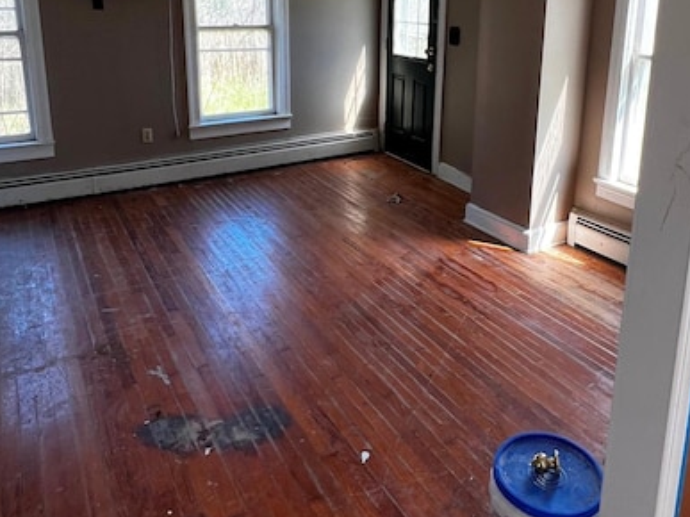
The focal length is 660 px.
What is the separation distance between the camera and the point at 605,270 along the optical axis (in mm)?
3891

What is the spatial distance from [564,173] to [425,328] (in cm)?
157

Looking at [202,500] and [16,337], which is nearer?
[202,500]

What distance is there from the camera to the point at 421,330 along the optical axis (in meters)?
3.24

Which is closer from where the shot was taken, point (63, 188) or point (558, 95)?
point (558, 95)

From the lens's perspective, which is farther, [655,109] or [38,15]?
[38,15]

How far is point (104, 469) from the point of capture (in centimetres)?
240

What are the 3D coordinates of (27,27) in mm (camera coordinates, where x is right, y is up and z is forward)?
(-2139, 1580, 4624)

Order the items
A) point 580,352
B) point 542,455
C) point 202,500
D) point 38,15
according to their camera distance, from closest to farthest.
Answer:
point 542,455 < point 202,500 < point 580,352 < point 38,15

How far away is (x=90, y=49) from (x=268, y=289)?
2.49 metres

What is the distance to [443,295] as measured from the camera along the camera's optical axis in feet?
11.8

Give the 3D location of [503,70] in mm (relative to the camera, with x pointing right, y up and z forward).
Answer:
(1009, 1196, 4022)

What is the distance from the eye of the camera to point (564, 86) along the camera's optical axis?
12.6 feet

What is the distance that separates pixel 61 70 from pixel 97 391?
290 centimetres

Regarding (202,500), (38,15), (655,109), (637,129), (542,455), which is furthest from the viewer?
(38,15)

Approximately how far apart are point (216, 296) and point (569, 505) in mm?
2349

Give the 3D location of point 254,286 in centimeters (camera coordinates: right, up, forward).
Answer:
(-49, -14, 373)

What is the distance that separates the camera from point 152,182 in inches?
214

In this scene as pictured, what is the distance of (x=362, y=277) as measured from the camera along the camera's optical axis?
3.83 m

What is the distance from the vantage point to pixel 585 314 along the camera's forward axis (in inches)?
133

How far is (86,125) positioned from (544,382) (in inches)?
152

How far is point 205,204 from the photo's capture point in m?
5.05

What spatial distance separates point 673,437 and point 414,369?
164cm
